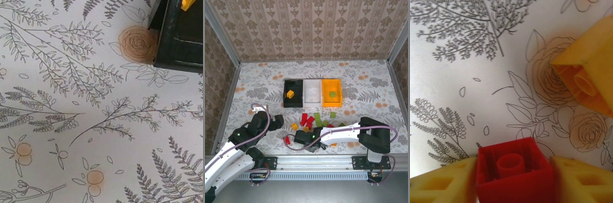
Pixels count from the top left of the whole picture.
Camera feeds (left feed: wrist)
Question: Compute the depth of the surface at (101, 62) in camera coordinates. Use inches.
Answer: Approximately 10.9 inches.

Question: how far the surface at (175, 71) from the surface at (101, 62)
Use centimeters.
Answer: Approximately 6.9 centimeters.

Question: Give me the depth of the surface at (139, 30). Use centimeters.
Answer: Approximately 29.4 centimeters.

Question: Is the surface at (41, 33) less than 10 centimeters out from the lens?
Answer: No.

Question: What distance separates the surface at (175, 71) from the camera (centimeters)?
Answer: Approximately 28.2 centimeters.

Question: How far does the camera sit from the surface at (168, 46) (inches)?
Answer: Approximately 9.5 inches.

